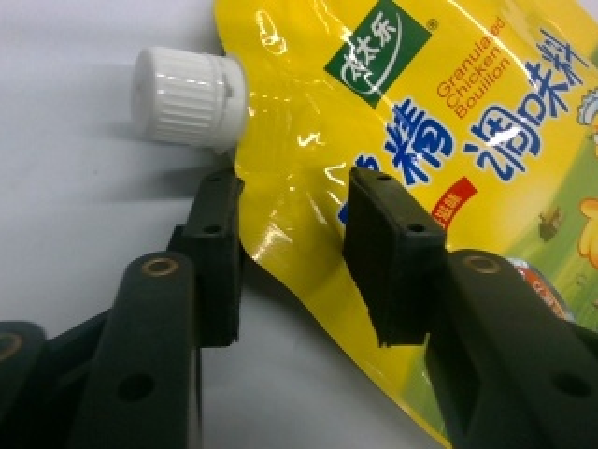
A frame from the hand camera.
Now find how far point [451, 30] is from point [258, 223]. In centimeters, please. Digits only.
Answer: 8.4
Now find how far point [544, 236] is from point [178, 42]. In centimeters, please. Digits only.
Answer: 11.8
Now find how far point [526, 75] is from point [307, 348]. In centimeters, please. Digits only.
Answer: 10.4
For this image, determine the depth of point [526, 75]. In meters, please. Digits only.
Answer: 0.127
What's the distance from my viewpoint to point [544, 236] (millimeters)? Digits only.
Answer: 124
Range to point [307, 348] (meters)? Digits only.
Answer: 0.109
